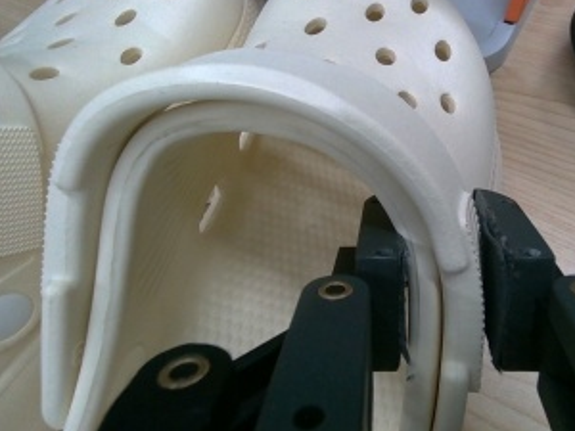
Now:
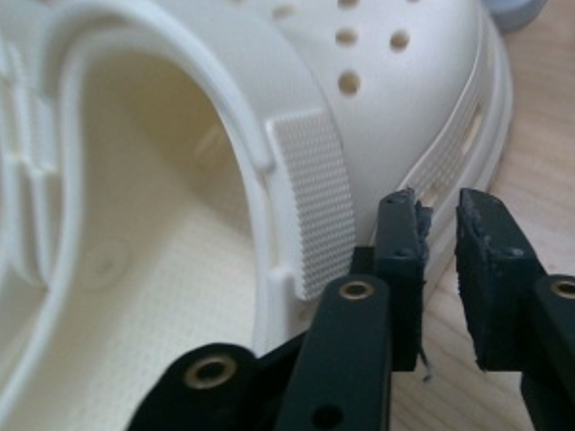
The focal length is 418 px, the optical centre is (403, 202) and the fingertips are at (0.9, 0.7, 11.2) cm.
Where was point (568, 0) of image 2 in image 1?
[530, 48]
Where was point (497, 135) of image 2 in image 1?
[494, 182]
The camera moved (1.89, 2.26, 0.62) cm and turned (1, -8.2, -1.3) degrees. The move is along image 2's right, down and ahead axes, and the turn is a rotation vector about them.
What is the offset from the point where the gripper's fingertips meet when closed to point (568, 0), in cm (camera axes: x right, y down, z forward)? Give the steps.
Same point in image 1: (530, 48)
Lens distortion: small
With the camera's turn undone = (530, 48) rotated by (-1, 8.2, 1.3) degrees = (601, 52)
Disparity in y = 52 - 0 = 52 px
Pixels from centre = 52 - 202 = -150 px
Depth = (focal length * move down - pixels from centre * move ahead) / disparity = (418 * 2.26 - (-150) * 0.62) / 52 = (944.68 - (-93)) / 52 = 1037.68 / 52 = 20.0 cm
Right of the camera = (x - centre x) * depth / focal length = (568 - 403) * 20.0 / 418 = 7.9 cm
Down from the camera = (y - centre y) * depth / focal length = (0 - 202) * 20.0 / 418 = -9.7 cm
From the fingertips = (right, down, depth) - fingertips = (7.9, -9.7, 20.0) - (0.9, 0.7, 11.2) = (7.0, -10.4, 8.8) cm
Would closing now pinch that exact spot? no
